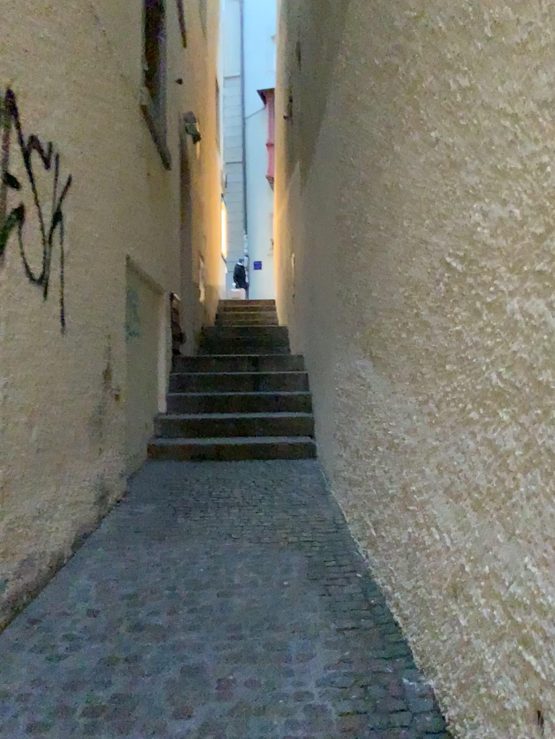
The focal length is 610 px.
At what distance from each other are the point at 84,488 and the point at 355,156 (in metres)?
2.03

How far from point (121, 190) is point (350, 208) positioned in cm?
179

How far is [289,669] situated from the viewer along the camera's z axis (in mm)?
1738

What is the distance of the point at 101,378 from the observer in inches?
139

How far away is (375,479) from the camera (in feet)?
7.44

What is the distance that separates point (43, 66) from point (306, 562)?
2.27 metres

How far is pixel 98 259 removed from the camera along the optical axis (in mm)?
3363

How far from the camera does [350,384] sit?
2.83m

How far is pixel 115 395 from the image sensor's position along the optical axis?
152 inches

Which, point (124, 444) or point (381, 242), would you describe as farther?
point (124, 444)

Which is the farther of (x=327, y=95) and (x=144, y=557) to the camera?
(x=327, y=95)

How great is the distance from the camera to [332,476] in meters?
3.72

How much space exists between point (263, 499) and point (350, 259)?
1572mm

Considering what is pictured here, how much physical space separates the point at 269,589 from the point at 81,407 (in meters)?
1.37

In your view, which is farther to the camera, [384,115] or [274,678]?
[384,115]

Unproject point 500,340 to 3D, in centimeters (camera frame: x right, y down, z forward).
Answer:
(42, -4, 114)

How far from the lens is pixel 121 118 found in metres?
3.87

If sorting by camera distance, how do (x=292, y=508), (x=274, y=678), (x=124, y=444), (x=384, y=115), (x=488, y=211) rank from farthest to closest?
(x=124, y=444)
(x=292, y=508)
(x=384, y=115)
(x=274, y=678)
(x=488, y=211)

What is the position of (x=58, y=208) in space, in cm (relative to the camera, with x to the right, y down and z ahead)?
(-94, -66, 264)

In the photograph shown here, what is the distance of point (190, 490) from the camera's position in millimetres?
3889

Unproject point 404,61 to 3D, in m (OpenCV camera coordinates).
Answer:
(0.37, -0.87, 1.78)

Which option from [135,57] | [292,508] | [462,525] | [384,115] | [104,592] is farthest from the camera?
[135,57]

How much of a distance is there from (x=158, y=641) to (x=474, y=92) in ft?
5.73
